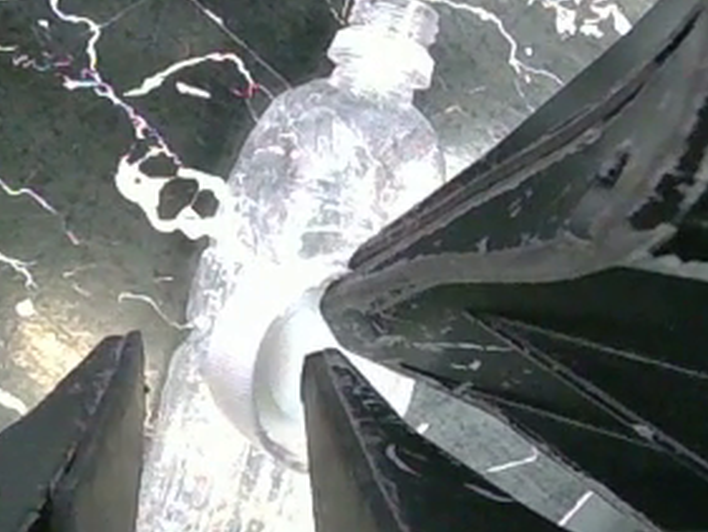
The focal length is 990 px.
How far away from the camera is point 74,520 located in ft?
0.300

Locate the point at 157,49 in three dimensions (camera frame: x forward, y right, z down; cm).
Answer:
(31.1, -6.4, -7.0)

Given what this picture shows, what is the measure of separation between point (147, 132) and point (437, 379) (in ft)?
0.642

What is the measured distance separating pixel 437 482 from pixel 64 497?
3.4 centimetres

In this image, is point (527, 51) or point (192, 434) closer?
point (192, 434)

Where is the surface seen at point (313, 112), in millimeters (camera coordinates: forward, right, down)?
(289, -12, -45)

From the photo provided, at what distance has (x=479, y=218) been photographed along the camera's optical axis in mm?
113

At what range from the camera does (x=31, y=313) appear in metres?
0.320

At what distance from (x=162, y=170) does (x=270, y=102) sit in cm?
4.2

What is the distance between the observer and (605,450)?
13.0 cm

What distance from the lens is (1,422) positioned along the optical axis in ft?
1.061

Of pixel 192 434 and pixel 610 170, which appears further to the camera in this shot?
pixel 192 434

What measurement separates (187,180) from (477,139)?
0.098m

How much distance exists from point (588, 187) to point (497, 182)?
0.026m

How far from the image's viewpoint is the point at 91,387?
4.68 inches

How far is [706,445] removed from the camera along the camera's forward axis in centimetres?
10.7

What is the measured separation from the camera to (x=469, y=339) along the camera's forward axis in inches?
5.12

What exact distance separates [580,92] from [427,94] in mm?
222

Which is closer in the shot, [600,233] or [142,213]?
[600,233]

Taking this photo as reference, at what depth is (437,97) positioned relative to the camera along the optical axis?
13.00 inches

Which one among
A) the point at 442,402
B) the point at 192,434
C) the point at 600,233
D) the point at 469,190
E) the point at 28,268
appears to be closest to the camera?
the point at 600,233

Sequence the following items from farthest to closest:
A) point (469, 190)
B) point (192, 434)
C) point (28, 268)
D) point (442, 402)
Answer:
point (442, 402)
point (28, 268)
point (192, 434)
point (469, 190)

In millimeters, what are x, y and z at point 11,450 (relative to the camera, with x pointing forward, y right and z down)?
(98, -35, 19)
